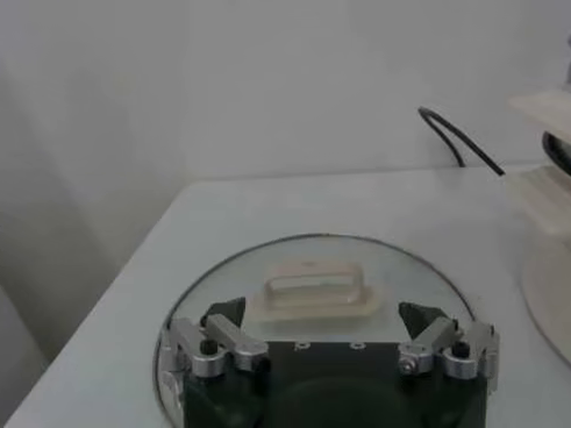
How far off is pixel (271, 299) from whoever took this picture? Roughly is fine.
0.30 metres.
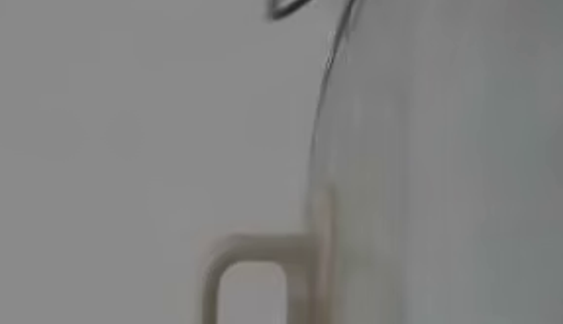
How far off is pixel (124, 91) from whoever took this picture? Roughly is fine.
0.50 metres.
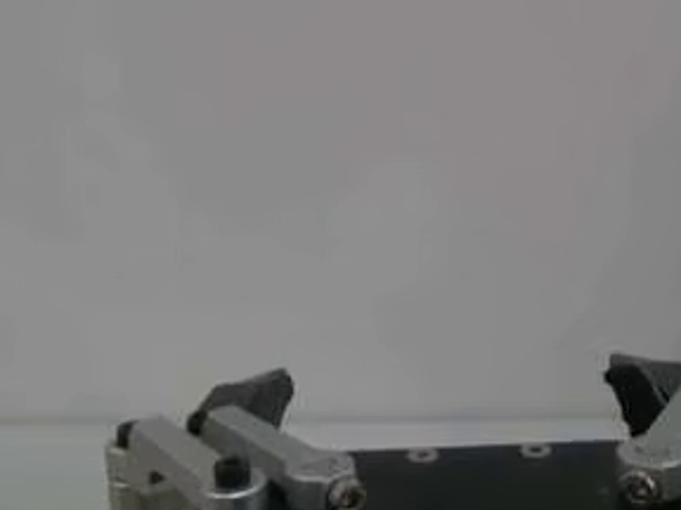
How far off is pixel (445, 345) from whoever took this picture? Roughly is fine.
0.65 metres.
